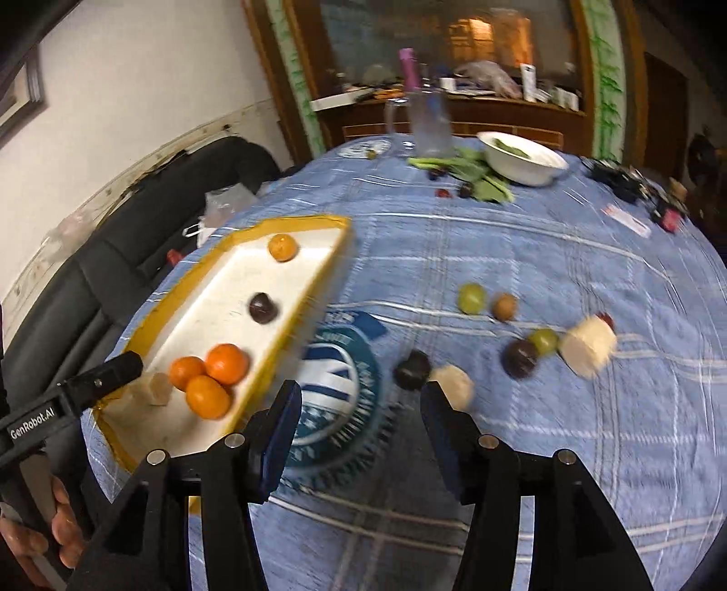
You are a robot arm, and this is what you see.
Which is nearer to the camera, would you say: point (483,168) or point (251,283)?
Point (251,283).
How far away does point (212,153) sit from the point where this was shot?
974 millimeters.
Can you measure point (255,349) to point (483,168)?
417 millimeters.
Check if point (270,117) is closer to camera than point (531,408). Yes or no?
No.
Check if point (312,252) is closer to camera than point (255,349). Yes or no?
No.
